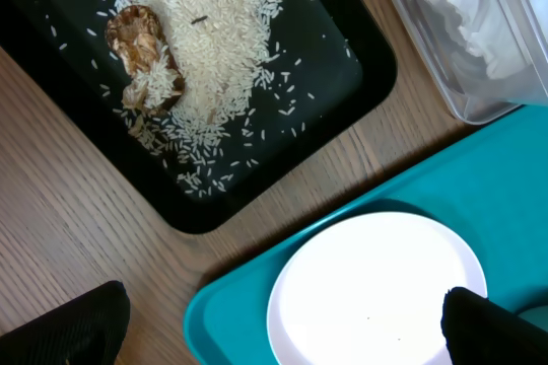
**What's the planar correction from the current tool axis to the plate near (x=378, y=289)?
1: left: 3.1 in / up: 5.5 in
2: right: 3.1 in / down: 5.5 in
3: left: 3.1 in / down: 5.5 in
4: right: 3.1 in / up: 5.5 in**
2: right: 3.1 in / down: 5.5 in

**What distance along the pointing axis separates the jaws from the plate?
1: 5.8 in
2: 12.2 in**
1: 5.8 in

